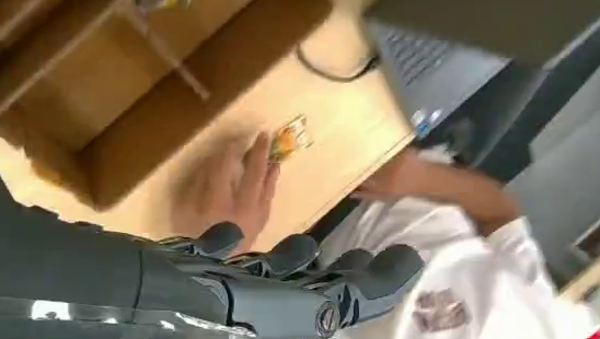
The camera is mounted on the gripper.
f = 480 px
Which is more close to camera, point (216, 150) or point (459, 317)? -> point (216, 150)
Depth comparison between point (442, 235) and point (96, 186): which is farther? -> point (442, 235)
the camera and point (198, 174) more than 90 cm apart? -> no
